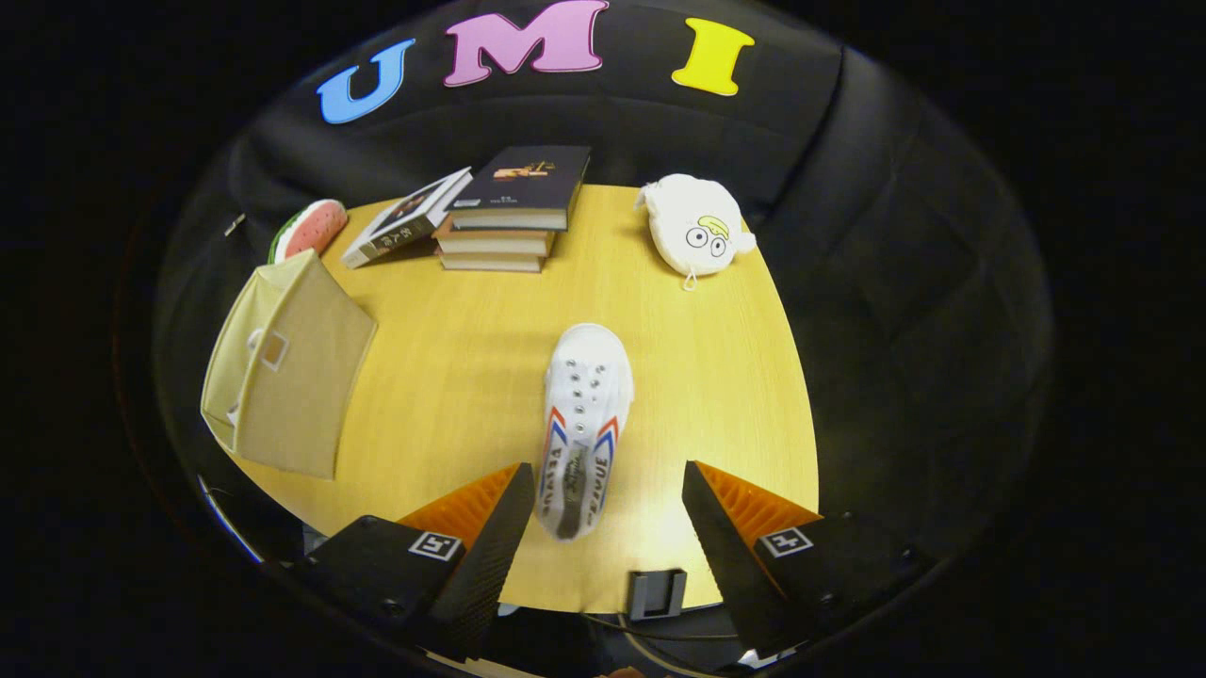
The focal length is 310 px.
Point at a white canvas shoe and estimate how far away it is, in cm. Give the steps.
Position in the image: (582, 426)
Edges: (546, 430), (619, 435)
Size in pixels = √((619 − 546)² + (435 − 430)²) = 73 px
Real size ≈ 6.6 cm
Distance = focal length × real size / size in pixels = 310 × 6.6 / 73 = 28.0 cm
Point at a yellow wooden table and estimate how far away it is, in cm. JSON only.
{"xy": [471, 377], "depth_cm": 34.2}
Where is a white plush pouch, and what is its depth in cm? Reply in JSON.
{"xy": [699, 234], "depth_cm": 38.3}
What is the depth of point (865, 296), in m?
0.559
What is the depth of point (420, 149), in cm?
49.7
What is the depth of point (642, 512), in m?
0.273
